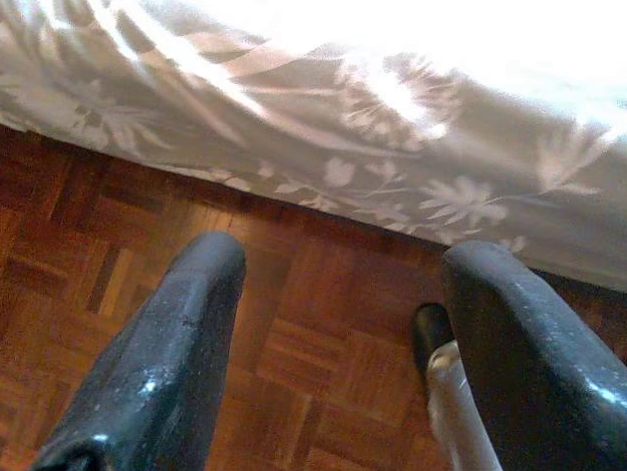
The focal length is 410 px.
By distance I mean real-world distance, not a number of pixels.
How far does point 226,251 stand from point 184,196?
701mm

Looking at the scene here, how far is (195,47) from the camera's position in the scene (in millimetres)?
303

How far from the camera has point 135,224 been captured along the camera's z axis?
76.0 cm

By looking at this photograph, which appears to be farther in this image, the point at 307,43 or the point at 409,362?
the point at 409,362

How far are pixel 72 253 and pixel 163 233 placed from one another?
19.0 centimetres

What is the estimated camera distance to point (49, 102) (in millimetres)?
430

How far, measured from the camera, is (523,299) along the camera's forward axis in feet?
0.229

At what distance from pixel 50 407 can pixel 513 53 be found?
91.3 centimetres

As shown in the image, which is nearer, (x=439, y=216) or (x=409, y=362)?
(x=439, y=216)

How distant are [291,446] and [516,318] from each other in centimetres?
72.7

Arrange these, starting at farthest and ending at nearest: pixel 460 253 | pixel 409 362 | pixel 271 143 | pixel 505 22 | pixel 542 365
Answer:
1. pixel 409 362
2. pixel 271 143
3. pixel 505 22
4. pixel 460 253
5. pixel 542 365

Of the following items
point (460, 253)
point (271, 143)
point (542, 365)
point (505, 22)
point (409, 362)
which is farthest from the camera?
point (409, 362)

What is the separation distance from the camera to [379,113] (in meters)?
0.295

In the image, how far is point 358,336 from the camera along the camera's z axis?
27.72 inches

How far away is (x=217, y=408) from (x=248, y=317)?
66.7 centimetres

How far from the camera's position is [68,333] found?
76.1cm

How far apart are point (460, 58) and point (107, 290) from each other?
0.729 metres

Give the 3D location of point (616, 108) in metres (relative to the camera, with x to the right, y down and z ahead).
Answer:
(0.193, -0.081, 0.253)

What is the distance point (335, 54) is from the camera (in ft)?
0.927

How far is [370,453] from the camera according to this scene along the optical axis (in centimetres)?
68.4

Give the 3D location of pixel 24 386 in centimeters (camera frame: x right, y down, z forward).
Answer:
(-55.2, 28.9, 76.3)

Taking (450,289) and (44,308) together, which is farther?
(44,308)

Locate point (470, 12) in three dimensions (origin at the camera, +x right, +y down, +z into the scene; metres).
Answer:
(0.104, -0.148, 0.264)
